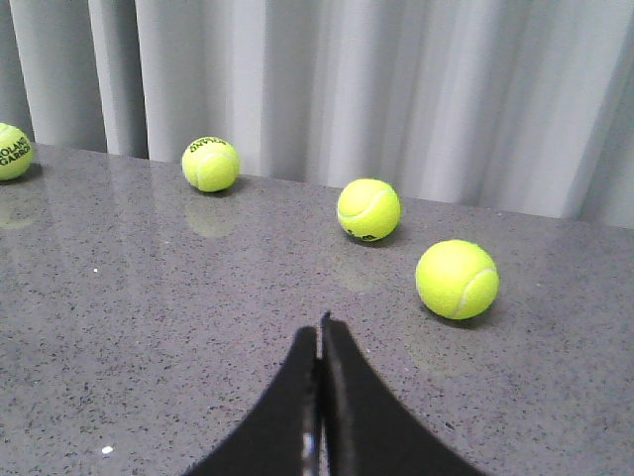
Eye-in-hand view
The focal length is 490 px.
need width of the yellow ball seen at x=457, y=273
roughly 65 mm
